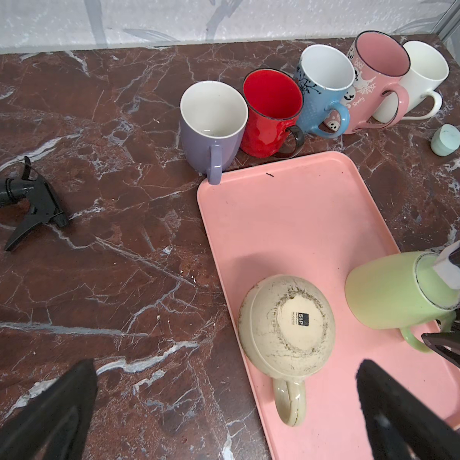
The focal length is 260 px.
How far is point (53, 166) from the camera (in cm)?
35.8
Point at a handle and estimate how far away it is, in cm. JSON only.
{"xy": [288, 390], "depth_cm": 25.1}
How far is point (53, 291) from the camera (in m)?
0.304
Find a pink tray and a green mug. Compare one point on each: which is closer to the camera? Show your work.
Pink tray: at (291, 214), depth ≈ 38.8 cm
Green mug: at (398, 294), depth ≈ 28.4 cm
Comparison: 28.4 < 38.8
Closer: green mug
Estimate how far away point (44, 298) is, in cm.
30.0
